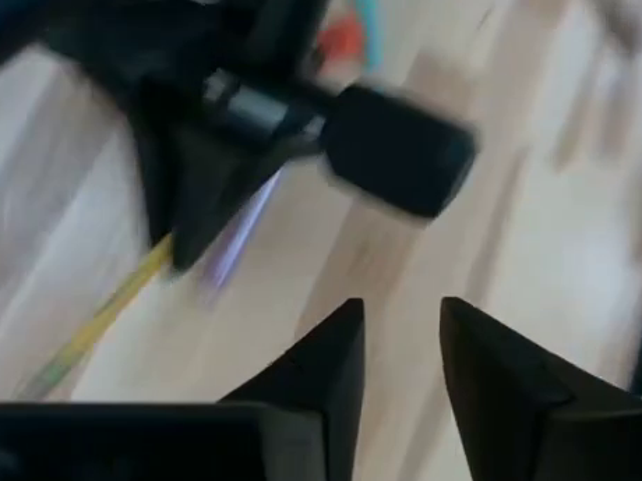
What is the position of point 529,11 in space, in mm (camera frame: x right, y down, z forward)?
(153, -168, 315)

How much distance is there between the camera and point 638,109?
0.330m

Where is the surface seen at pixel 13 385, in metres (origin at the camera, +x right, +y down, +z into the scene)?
(-0.141, 0.067, 0.220)

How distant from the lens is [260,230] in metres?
0.254

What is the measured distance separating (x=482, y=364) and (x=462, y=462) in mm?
227

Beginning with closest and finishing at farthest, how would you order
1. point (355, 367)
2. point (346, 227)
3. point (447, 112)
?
point (355, 367), point (346, 227), point (447, 112)

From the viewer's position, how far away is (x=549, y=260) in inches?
11.60

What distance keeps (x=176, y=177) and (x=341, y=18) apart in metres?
0.173

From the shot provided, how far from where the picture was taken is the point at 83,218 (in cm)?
23.5

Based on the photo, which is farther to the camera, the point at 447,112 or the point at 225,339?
the point at 447,112

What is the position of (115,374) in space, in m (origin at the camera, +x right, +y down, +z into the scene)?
(-0.100, 0.066, 0.230)

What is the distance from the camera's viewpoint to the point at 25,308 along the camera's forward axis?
0.225 metres

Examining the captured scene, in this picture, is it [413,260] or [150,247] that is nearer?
[150,247]

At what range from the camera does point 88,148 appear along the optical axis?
0.786 ft

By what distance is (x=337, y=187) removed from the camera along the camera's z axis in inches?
10.49

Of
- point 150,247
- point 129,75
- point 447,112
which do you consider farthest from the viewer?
point 447,112

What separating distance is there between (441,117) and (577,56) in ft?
0.943

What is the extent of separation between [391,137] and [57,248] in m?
0.189

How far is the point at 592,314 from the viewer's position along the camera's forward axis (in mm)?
297

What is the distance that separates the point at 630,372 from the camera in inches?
11.79

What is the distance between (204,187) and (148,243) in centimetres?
4.1

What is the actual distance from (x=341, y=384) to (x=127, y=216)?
20.3 cm

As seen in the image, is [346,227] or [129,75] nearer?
[129,75]
